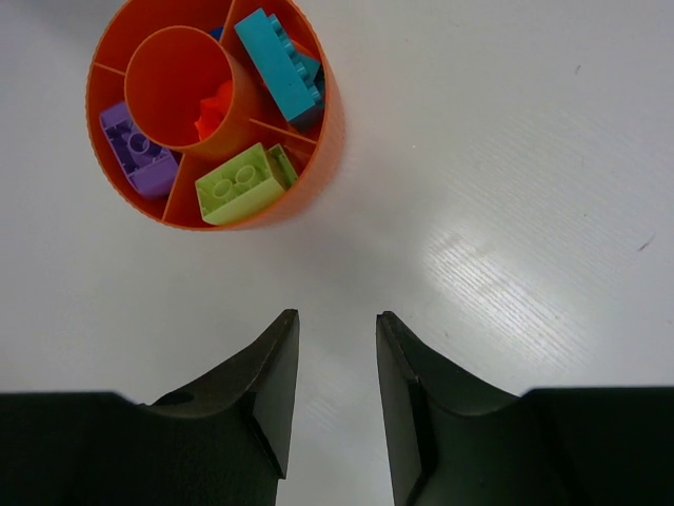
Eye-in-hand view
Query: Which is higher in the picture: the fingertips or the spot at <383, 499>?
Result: the fingertips
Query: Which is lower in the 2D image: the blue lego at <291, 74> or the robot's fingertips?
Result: the robot's fingertips
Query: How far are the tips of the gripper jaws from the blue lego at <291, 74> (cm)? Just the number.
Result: 15
